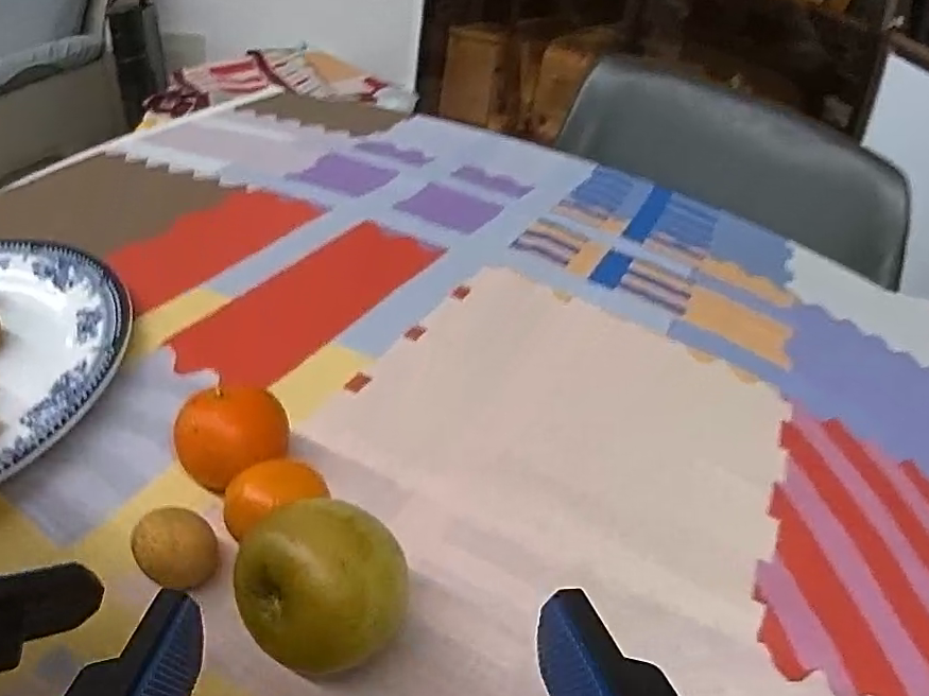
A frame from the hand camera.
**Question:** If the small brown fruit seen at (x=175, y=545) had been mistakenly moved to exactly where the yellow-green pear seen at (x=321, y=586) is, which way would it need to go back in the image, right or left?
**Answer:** Left.

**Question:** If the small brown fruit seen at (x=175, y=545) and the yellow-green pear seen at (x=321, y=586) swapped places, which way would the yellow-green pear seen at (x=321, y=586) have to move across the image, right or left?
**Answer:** Left.

